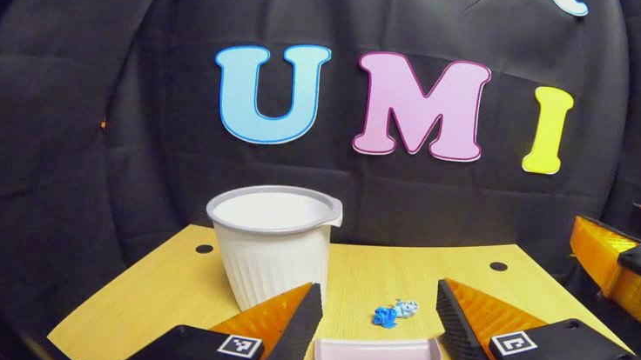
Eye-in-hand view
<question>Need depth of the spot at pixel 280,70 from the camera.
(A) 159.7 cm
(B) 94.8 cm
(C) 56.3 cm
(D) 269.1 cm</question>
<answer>(C)</answer>
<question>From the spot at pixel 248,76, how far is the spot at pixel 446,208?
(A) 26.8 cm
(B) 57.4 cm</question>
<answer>(B)</answer>
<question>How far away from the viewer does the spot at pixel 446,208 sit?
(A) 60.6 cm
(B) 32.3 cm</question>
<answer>(A)</answer>
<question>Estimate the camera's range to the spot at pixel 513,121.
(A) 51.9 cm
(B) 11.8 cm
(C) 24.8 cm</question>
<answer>(A)</answer>
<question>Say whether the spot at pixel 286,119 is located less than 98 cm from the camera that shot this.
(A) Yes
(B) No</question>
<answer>(A)</answer>
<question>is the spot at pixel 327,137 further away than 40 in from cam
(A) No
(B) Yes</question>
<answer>(A)</answer>
